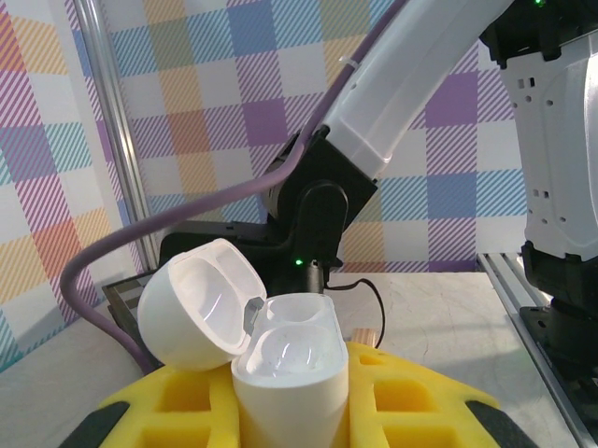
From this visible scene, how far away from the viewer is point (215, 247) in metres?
0.089

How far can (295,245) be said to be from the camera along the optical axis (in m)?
0.241

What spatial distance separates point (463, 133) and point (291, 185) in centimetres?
54.3

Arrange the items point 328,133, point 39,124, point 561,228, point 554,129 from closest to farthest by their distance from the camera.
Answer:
point 328,133
point 554,129
point 561,228
point 39,124

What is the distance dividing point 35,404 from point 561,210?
2.060 ft

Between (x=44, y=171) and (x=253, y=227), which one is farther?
(x=44, y=171)

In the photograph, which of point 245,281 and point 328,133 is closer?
point 245,281

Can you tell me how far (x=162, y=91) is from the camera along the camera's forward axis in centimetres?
77.8

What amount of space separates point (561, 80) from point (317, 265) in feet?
0.798

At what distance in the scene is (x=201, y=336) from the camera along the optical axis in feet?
0.205

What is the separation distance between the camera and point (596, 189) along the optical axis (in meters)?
0.317

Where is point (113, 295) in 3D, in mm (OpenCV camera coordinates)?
(-316, 123, 639)

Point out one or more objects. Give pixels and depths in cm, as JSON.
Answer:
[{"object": "case", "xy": [291, 364], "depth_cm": 6.2}]

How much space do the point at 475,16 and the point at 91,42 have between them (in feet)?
2.545

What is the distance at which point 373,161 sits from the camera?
9.88 inches

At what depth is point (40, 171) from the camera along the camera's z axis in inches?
25.47

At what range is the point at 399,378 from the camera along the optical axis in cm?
7.0

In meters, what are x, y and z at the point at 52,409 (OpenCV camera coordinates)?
(-0.293, 0.224, 0.441)
